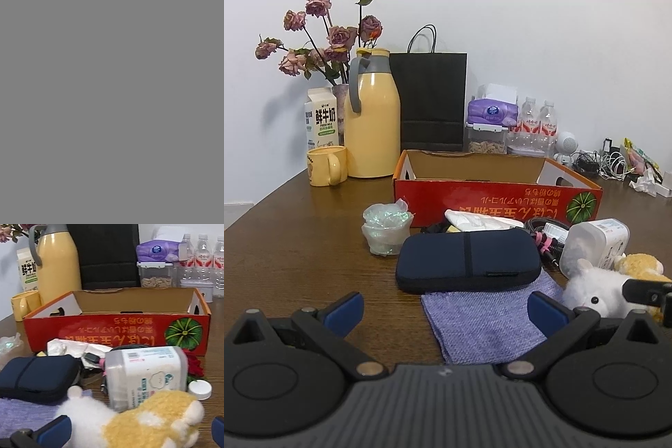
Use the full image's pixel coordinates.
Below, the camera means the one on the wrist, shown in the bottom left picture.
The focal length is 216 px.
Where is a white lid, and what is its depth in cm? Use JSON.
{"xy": [200, 389], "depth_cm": 25.6}
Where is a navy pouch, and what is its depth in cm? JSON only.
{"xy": [37, 375], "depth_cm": 24.4}
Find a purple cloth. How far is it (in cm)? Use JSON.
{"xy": [14, 414], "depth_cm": 23.0}
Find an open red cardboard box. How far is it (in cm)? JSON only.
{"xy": [119, 331], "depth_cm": 33.8}
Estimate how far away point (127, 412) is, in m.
0.167
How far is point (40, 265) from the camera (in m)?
0.528
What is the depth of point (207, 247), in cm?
65.9
